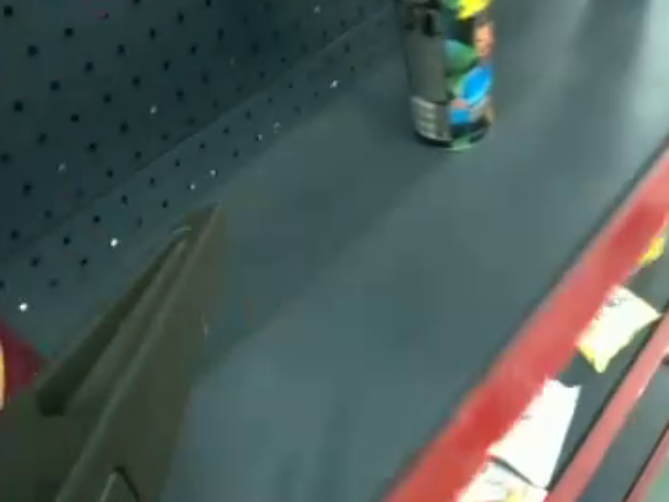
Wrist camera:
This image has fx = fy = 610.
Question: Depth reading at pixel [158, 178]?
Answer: around 497 mm

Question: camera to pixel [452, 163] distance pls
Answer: around 490 mm

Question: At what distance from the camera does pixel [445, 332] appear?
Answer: around 377 mm

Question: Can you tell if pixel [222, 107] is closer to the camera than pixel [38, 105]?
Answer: no

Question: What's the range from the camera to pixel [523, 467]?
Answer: around 691 mm

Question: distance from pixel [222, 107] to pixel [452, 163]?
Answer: around 190 mm

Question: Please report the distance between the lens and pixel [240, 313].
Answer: around 431 mm

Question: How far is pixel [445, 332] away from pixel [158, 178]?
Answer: around 258 mm

